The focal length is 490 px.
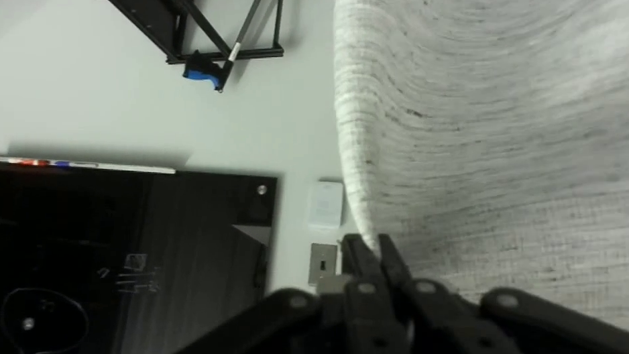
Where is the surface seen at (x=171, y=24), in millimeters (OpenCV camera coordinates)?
(-424, -451, 1452)

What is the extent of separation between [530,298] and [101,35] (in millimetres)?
1743

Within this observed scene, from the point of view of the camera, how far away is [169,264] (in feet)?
4.374

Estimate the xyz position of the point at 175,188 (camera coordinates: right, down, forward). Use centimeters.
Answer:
(-40.2, 3.2, 139.4)

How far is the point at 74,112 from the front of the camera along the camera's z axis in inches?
61.12

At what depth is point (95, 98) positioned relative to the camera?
1549mm

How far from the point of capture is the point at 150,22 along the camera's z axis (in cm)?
136.4

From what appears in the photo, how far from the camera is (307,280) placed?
1263 millimetres

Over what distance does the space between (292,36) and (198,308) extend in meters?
0.824

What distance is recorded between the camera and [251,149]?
1394 mm

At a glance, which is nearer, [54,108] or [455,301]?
[455,301]

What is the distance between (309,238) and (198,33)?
0.726m

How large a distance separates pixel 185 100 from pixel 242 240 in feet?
1.575

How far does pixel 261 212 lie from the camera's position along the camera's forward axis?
4.348 ft

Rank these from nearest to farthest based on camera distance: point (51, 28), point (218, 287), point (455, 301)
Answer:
1. point (455, 301)
2. point (218, 287)
3. point (51, 28)

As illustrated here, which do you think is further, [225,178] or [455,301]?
[225,178]

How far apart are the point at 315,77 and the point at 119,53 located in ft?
2.190

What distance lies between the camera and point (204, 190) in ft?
4.513

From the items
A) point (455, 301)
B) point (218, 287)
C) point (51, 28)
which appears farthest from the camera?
point (51, 28)

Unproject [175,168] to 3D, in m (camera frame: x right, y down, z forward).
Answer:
(-0.411, -0.025, 1.428)

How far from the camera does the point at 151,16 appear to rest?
136.1 centimetres

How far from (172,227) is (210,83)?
45.0cm

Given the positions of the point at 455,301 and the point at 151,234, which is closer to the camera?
the point at 455,301
